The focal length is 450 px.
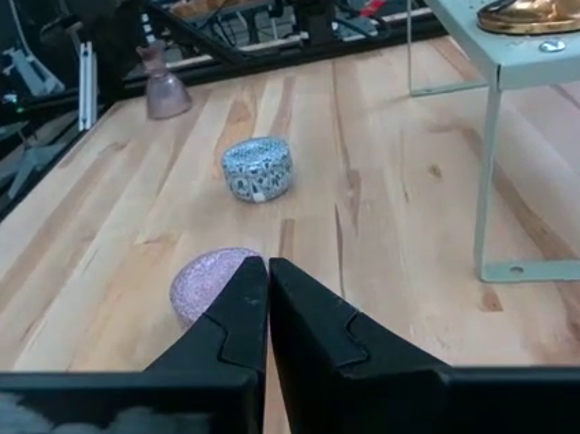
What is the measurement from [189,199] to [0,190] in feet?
8.429

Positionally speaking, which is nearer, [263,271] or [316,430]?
[316,430]

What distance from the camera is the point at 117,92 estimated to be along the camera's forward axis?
2.378 feet

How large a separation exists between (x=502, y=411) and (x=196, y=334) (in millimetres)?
43

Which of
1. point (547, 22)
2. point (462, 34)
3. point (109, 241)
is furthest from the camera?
point (109, 241)

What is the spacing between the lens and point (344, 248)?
327 millimetres

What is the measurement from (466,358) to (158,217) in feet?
0.909

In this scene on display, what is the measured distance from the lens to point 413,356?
0.214 ft

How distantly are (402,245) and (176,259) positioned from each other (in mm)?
170

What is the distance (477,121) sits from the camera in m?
0.442

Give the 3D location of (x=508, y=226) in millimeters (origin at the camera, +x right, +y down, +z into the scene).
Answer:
(144, 6, 319)

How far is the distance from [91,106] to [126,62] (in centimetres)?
10.9

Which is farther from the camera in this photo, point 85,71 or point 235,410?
point 85,71

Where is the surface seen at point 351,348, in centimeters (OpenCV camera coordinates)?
(0.9, 1.9, 6.6)

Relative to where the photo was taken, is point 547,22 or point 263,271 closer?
point 263,271

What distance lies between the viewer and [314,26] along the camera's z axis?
2.236ft

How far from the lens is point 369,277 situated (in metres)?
0.300

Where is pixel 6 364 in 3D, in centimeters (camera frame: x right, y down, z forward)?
(-19.3, 10.2, 28.4)

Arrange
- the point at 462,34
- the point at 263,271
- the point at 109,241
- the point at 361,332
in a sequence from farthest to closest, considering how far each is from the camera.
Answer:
the point at 109,241 > the point at 462,34 > the point at 263,271 > the point at 361,332

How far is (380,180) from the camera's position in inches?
15.39

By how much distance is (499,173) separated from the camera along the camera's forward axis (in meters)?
0.368

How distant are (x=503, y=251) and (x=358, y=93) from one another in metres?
0.311

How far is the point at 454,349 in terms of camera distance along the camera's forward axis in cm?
24.7
